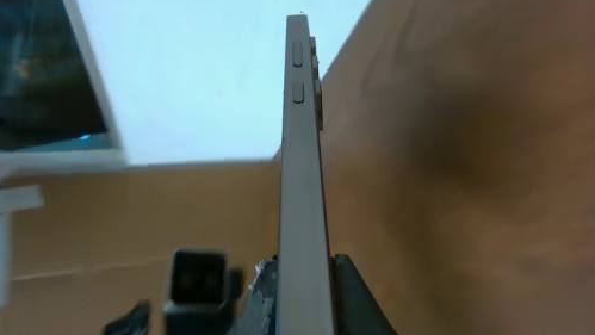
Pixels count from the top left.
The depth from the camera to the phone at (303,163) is 9.5 cm.
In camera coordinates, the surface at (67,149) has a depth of 82.5 cm.
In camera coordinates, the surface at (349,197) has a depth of 57.7 cm.
